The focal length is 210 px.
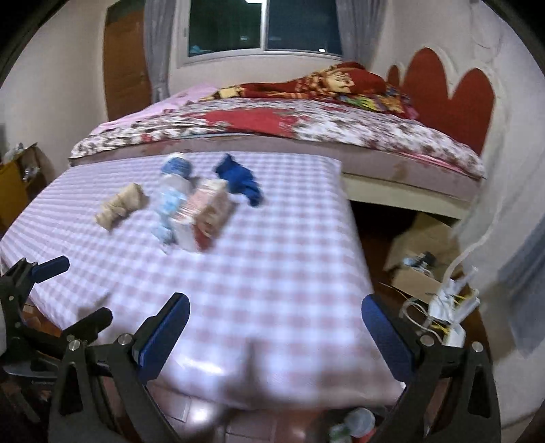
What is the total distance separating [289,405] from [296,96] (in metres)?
1.434

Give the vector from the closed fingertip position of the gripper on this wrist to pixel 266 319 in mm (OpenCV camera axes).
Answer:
(-9, 45, 61)

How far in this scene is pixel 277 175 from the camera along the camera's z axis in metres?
0.418

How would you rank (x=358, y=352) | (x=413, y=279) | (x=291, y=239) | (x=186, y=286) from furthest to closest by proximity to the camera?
1. (x=413, y=279)
2. (x=291, y=239)
3. (x=186, y=286)
4. (x=358, y=352)

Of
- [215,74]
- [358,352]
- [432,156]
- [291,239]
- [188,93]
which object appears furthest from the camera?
[215,74]

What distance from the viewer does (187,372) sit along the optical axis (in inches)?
5.73

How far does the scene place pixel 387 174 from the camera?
58.6 cm

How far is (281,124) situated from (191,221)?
1.501ft

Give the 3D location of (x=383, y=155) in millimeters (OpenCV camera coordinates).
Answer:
(331, -243, 543)

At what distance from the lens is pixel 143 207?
34.2 cm

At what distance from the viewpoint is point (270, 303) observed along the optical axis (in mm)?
204

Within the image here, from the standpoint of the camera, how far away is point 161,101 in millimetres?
1170

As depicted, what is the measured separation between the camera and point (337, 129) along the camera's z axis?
53.7 centimetres

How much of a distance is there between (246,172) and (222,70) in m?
1.888

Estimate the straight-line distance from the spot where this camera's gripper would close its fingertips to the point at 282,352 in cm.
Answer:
7.6

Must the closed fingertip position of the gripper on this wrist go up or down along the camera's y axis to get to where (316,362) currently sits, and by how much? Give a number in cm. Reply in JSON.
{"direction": "down", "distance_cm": 7.4}

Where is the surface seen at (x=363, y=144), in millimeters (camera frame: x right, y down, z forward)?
(260, -264, 533)

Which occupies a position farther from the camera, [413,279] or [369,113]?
[369,113]

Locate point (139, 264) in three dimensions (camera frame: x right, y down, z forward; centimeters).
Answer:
(-18.2, 4.0, 23.8)

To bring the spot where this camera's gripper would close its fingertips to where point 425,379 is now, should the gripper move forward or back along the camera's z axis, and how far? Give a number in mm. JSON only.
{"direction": "back", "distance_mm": 85}

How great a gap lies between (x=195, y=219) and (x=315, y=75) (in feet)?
5.550

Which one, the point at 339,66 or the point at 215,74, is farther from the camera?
the point at 215,74

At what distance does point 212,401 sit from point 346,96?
4.811ft

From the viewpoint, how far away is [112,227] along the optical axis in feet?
0.978

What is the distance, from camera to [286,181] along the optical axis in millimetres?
399

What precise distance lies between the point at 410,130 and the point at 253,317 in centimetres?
72.7

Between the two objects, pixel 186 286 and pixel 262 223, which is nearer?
pixel 186 286
